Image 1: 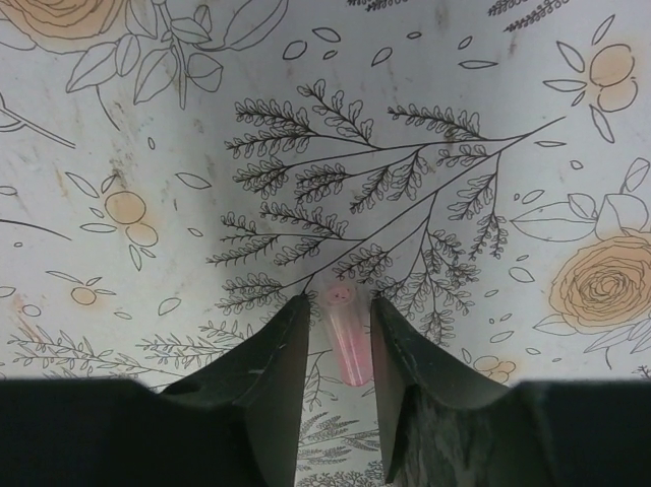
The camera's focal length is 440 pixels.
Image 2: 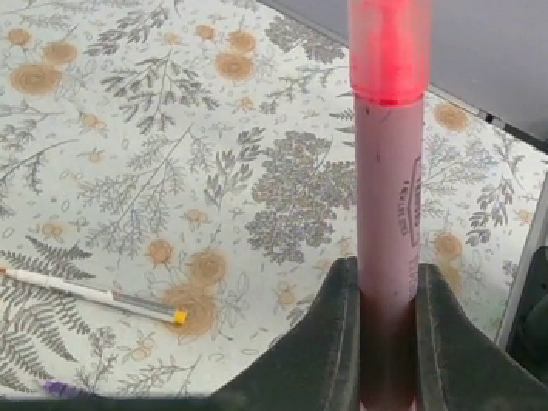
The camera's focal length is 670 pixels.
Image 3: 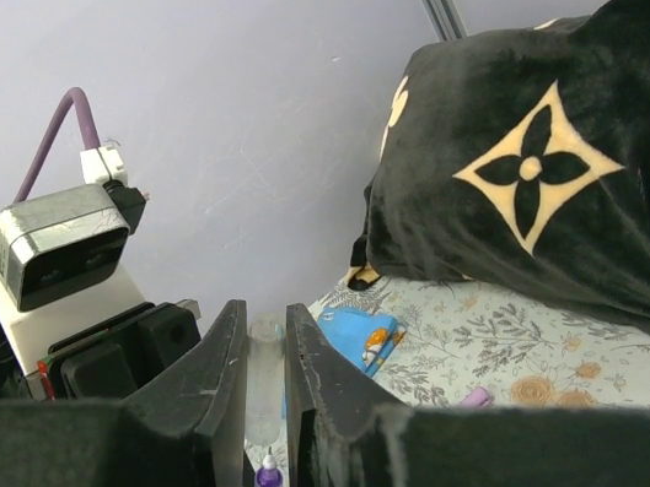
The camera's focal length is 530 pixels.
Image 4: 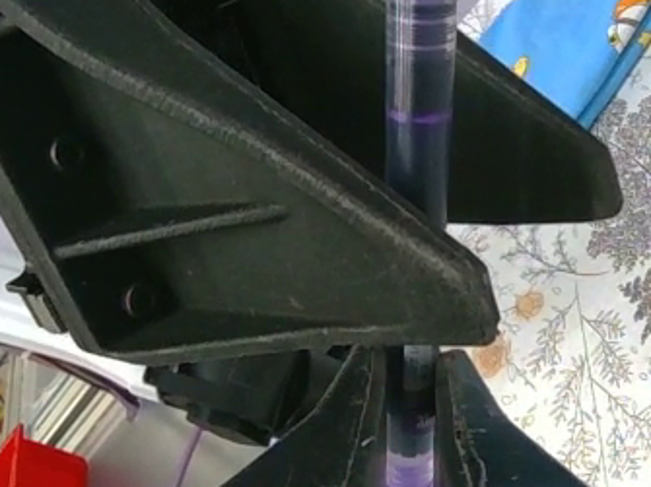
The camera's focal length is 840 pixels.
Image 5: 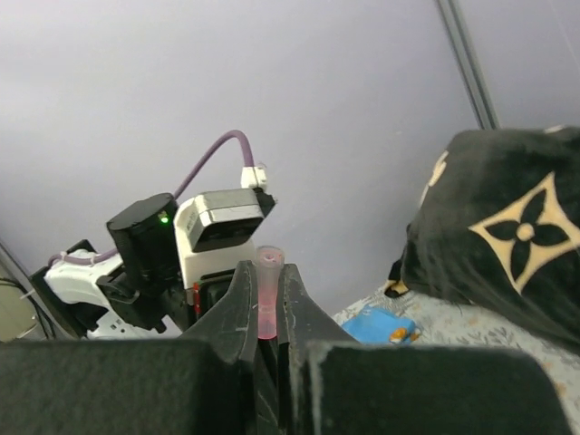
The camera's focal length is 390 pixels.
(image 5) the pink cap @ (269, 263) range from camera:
13 cm
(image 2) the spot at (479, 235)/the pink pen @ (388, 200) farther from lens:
the spot at (479, 235)
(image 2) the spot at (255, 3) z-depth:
76 cm
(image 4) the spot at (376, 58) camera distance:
16 cm
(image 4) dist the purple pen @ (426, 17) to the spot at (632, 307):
36 cm
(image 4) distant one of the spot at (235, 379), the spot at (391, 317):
the spot at (235, 379)
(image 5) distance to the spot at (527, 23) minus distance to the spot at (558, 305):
21 cm
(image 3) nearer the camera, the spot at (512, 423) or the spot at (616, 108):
the spot at (512, 423)
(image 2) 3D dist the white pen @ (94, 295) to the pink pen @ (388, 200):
44 cm
